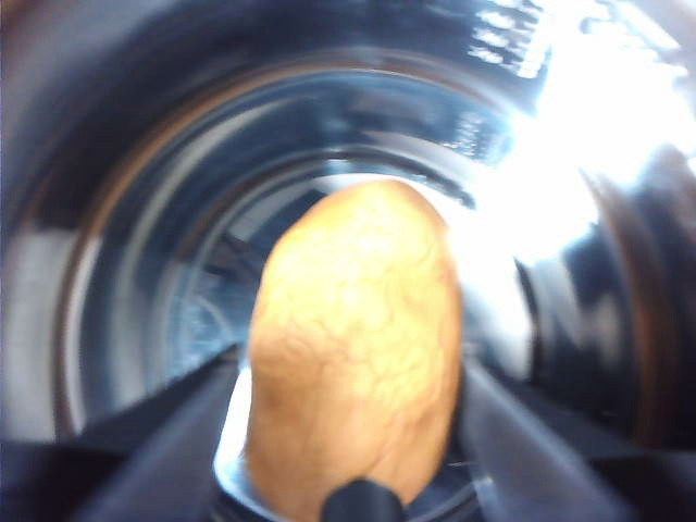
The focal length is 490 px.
Q: How much distance separates the camera from the spot at (475,165) (cm)? Return JSON.
A: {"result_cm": 16.0}
Q: Let me know whether the spot at (34,206) is farther from the camera than 9cm. Return JSON.
A: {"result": true}
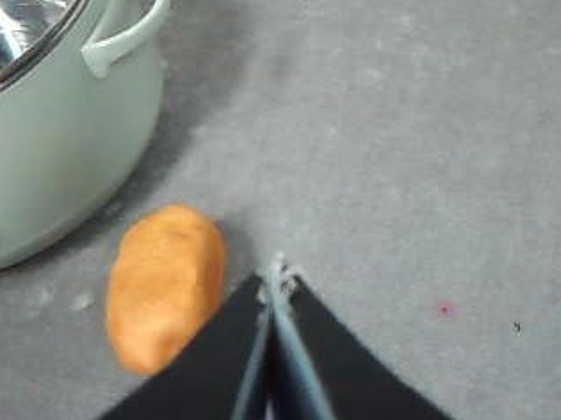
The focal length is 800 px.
Q: How much distance separates the camera from the spot at (8,283) (cm)? Return JSON.
A: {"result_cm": 48.2}
Q: Let me know whether the spot at (15,372) is farther from the camera than 70cm. Return JSON.
A: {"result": false}
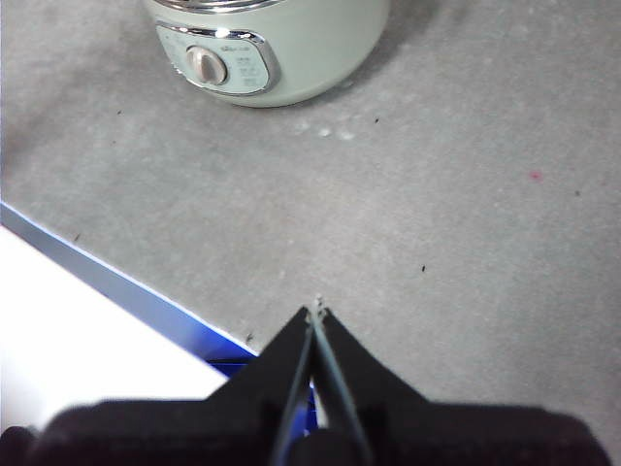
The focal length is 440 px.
Q: How much distance separates the camera from the spot at (255,39) (cm)? Return JSON.
A: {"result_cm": 37.3}
Q: Let me know whether the spot at (579,61) is farther from the camera than 20cm. Return JSON.
A: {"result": true}
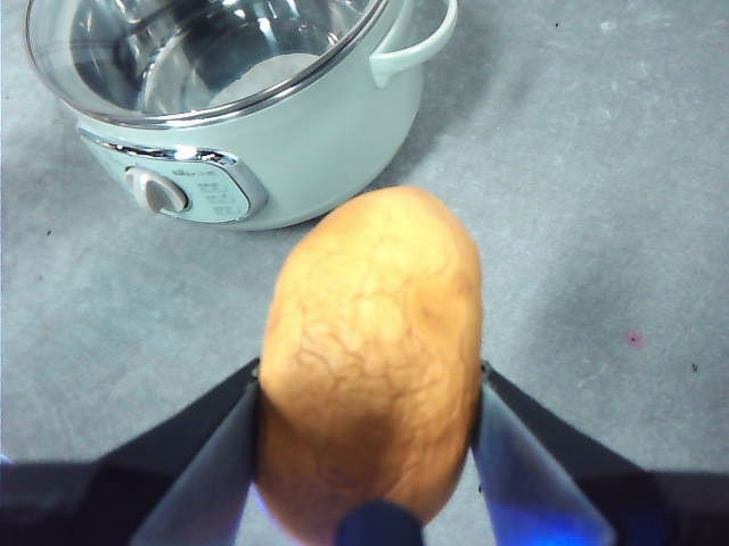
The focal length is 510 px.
Q: How much distance separates the camera from the spot at (13,207) (cm)? Return JSON.
A: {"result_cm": 44.0}
Q: Let me know whether the spot at (21,216) is farther from the camera than 30cm. Return JSON.
A: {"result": true}
